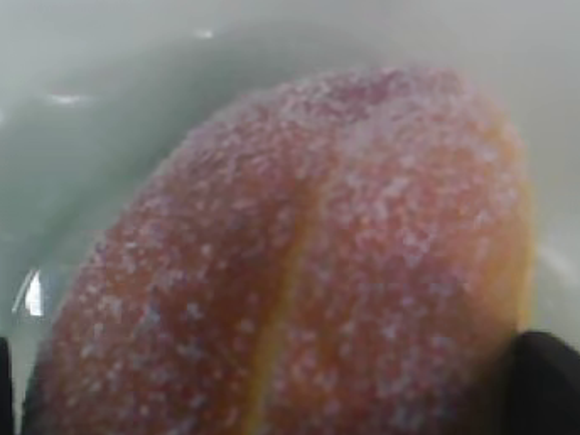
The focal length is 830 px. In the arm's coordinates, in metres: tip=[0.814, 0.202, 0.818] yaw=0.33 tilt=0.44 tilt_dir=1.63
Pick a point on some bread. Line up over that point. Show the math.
Bread: at (292, 306)
Spot straight below the gripper: (258, 393)
Error right in the image ≈ 0.000 m
Error up in the image ≈ 0.015 m
Image right, in the arm's axes = (cos(yaw), sin(yaw)) = (cos(0.33), sin(0.33)) = (0.946, 0.324)
Image up, in the arm's axes = (-sin(yaw), cos(yaw)) = (-0.324, 0.946)
Move = error right · image right + error up · image up = 0.000 · (0.946, 0.324) + 0.015 · (-0.324, 0.946) = (-0.005, 0.014) m
Target = tip + move = (0.814, 0.202) + (-0.005, 0.014) = (0.809, 0.216) m
Distance to move = √((-0.005)² + 0.014²) = 0.015 m
Already lined up (within 0.02 m)? 0.015 < 0.02, so yes
